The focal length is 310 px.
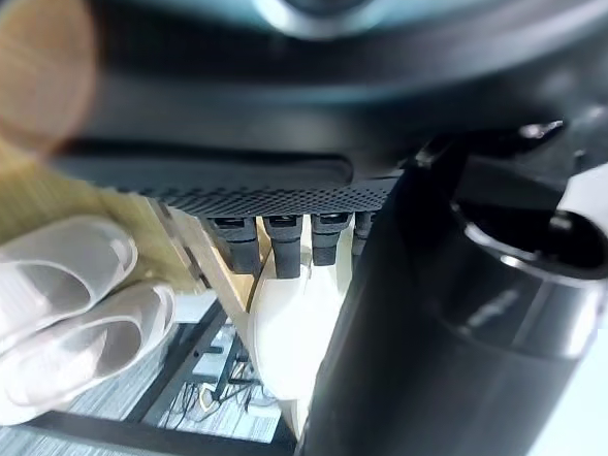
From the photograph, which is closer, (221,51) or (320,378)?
(221,51)

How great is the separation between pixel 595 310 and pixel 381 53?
0.171 ft

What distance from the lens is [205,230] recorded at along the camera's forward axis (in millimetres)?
147

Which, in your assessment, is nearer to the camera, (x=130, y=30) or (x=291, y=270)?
(x=130, y=30)

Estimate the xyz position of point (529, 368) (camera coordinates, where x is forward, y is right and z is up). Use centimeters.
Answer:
(5.1, 3.8, -2.4)

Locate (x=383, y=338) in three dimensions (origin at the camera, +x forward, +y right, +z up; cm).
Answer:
(6.3, 1.6, -2.3)

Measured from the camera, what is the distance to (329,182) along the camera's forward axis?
7.3cm

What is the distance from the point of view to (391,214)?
62 millimetres

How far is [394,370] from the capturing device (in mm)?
62

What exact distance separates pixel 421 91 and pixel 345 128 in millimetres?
14

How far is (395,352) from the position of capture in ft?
0.200

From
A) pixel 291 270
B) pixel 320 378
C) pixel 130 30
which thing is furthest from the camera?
pixel 291 270

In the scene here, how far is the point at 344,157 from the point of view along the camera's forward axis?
66 mm

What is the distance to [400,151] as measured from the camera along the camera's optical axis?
2.47 inches

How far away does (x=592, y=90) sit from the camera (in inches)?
1.96

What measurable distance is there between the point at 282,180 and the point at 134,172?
0.030 meters

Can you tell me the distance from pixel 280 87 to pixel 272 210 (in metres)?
0.049

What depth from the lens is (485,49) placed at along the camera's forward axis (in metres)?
0.045

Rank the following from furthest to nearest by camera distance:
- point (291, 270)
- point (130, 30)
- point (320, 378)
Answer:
point (291, 270)
point (320, 378)
point (130, 30)

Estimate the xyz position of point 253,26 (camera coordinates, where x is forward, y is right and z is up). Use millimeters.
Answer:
(45, -7, 28)

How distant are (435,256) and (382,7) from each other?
1.49 inches

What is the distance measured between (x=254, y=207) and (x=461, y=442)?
75 millimetres

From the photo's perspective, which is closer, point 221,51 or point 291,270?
point 221,51
